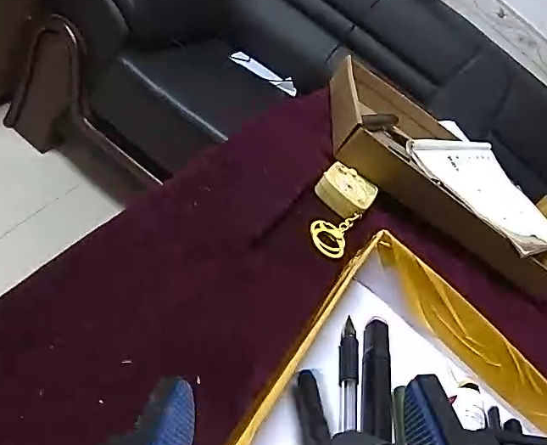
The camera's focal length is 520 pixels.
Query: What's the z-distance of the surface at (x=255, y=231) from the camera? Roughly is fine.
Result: Around 327 mm
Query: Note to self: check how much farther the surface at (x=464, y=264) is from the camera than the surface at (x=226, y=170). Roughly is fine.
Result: Around 120 mm
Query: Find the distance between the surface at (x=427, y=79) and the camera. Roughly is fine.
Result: Around 1509 mm
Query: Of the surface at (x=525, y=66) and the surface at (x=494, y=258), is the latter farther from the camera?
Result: Nope
